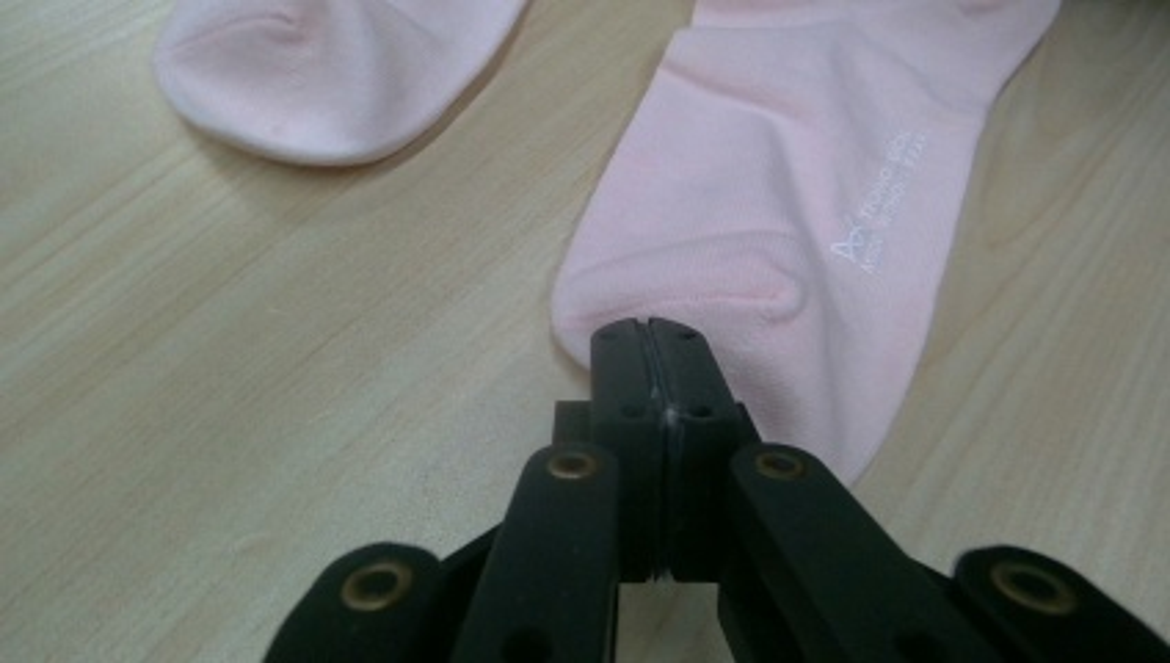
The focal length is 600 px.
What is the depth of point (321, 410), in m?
0.111
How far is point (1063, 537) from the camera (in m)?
0.115
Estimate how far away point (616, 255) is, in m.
0.113
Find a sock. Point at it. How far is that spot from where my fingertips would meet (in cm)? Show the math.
Where the fingertips would meet: pixel (636, 371), depth: about 11.4 cm
Sock: pixel (765, 230), depth: about 11.4 cm
Forward = object depth - fingertip depth = 11.4 - 11.4 = 0.0 cm
Right of the fingertips: about 2.5 cm
Down from the fingertips: about -2.7 cm
Straight-line distance = sqrt(forward^2 + right^2 + down^2) = sqrt(0.0^2 + 2.5^2 + (-2.7)^2) = 3.7 cm
